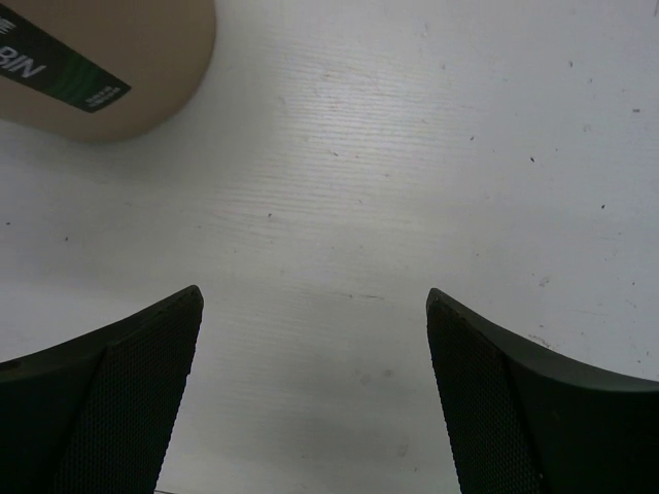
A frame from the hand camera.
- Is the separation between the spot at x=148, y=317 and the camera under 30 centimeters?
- Yes
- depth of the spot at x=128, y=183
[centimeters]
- Around 27.4 centimeters
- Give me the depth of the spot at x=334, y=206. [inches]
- Around 10.6 inches
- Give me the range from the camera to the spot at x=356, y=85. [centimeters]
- Around 26.6 centimeters
